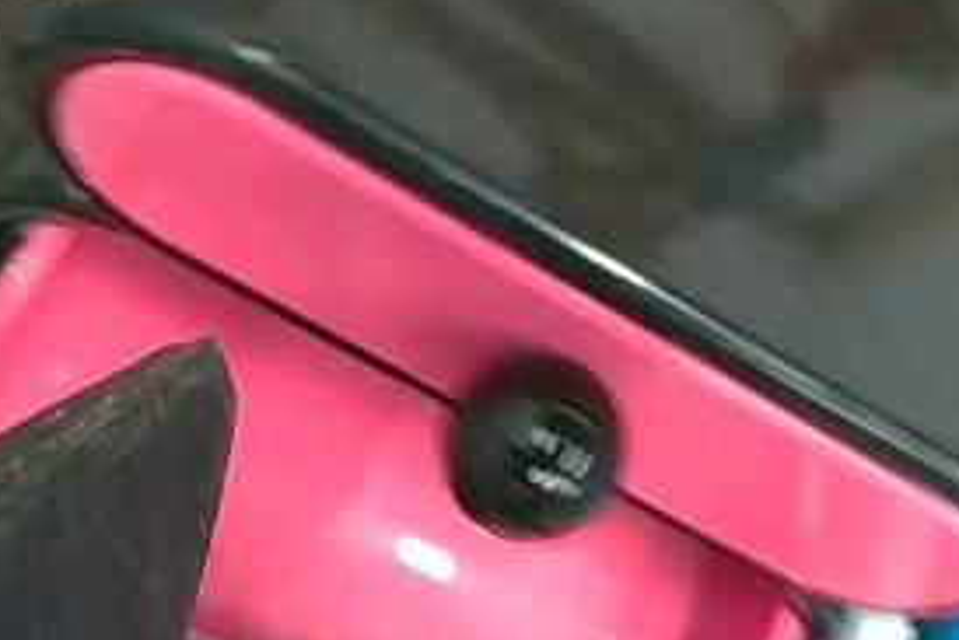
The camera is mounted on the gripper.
To grasp the small black knob @ (530, 438), the gripper must open about 3 cm.
The distance from the camera to the small black knob @ (530, 438) is 21 cm.
